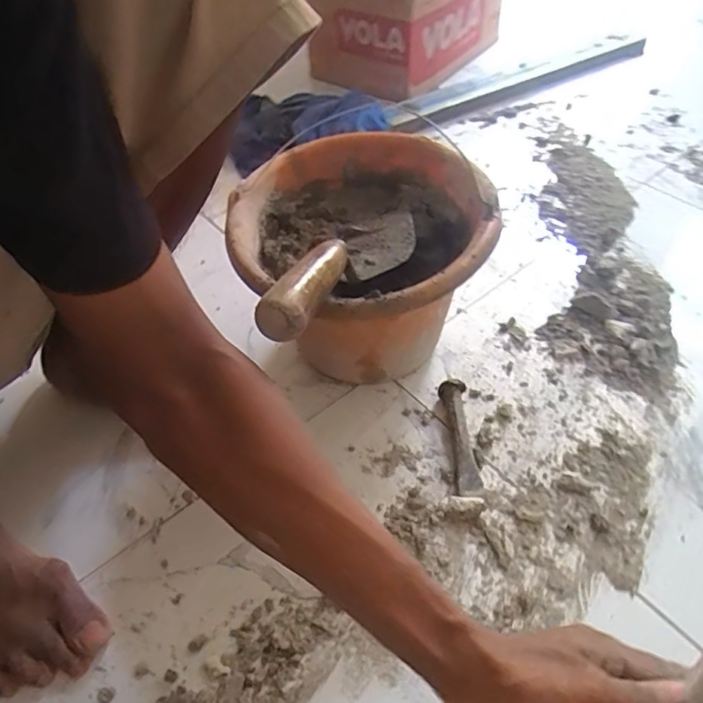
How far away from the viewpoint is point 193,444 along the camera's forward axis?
31.1 centimetres

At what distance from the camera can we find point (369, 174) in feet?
1.948

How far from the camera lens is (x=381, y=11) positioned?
845mm

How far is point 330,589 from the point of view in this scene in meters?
0.322

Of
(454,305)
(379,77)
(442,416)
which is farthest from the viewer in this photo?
(379,77)

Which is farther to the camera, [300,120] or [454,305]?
[300,120]

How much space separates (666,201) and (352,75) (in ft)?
1.862

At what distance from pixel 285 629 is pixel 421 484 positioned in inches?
6.50

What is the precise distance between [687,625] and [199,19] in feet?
1.681

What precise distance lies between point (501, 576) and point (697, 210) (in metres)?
0.581

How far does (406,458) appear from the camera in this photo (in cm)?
50.6

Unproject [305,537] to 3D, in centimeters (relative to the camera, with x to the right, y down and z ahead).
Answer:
(-2.7, 10.8, 31.3)

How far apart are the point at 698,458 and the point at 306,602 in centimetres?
36.9

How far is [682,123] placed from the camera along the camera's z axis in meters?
0.838

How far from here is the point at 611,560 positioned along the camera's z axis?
1.438 feet

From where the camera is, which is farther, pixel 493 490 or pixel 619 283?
pixel 619 283

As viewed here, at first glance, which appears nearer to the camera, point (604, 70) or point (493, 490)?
point (493, 490)

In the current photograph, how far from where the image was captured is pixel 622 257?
0.660m

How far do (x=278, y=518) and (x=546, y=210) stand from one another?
1.959 ft

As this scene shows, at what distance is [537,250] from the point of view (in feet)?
2.257

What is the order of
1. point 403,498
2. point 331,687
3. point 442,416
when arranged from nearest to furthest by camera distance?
point 331,687, point 403,498, point 442,416

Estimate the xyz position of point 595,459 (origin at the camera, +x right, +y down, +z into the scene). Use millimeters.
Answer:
(222, 98, 492)

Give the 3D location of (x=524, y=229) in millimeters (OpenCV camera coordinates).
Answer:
(227, -160, 712)
